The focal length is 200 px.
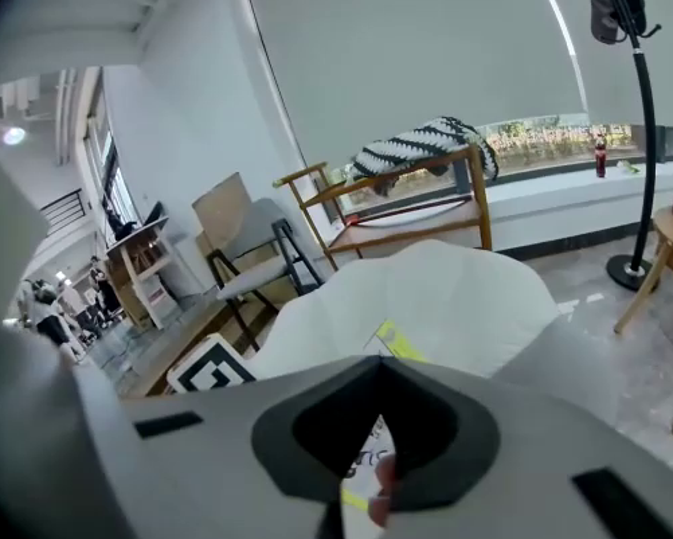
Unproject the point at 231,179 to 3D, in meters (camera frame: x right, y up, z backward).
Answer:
(-0.739, 0.601, -1.305)

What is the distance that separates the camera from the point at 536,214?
28.06 inches

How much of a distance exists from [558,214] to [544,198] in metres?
0.142

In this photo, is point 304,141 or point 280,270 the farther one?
point 304,141

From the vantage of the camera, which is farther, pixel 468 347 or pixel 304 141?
pixel 304 141

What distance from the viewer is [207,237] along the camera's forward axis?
66.29 inches

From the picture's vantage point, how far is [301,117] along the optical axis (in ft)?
3.631

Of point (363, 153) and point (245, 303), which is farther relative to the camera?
point (245, 303)

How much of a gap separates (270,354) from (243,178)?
3.804ft

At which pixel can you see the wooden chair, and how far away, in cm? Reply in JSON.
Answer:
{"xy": [402, 188], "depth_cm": 125.2}

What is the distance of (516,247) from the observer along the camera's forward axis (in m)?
0.896

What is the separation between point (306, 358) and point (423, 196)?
1.119 metres

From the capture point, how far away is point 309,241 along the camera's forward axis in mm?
1334

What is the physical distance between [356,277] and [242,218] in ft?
3.238

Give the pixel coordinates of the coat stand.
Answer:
(646, 102)

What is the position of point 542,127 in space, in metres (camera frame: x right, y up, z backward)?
(1.144, 0.841, -0.641)

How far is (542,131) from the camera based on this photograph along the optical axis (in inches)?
25.84

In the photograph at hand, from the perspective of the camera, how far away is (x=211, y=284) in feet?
6.307

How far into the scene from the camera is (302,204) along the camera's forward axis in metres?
0.817
